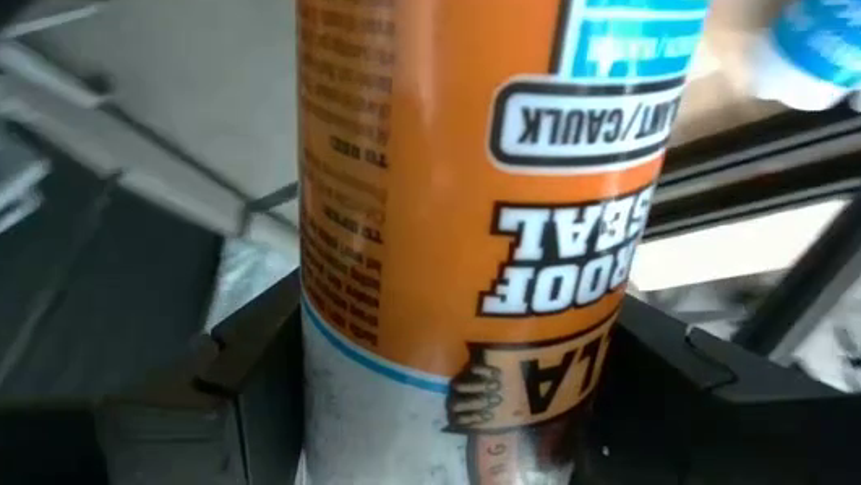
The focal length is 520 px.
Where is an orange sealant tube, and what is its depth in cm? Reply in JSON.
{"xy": [500, 17], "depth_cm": 4.9}
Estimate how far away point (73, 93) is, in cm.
165.0
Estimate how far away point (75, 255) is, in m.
1.785
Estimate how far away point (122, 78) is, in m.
1.598
